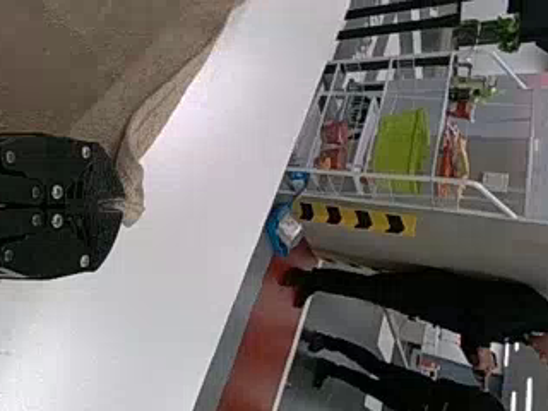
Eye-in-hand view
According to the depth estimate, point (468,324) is 2.31 metres from the camera.
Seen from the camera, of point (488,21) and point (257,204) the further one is point (488,21).
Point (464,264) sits 2.40 metres from the camera.
